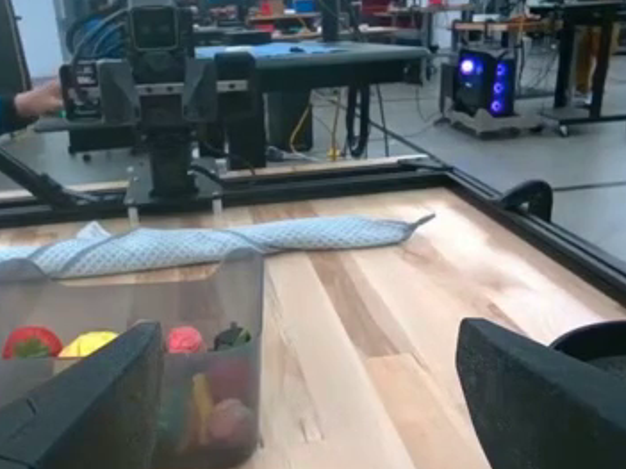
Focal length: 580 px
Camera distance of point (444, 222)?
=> 0.679 meters
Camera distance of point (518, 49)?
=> 4.876 meters
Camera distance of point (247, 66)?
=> 0.577 meters
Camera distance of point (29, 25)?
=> 4.741 meters
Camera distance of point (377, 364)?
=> 0.414 meters
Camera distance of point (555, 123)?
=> 4.660 meters
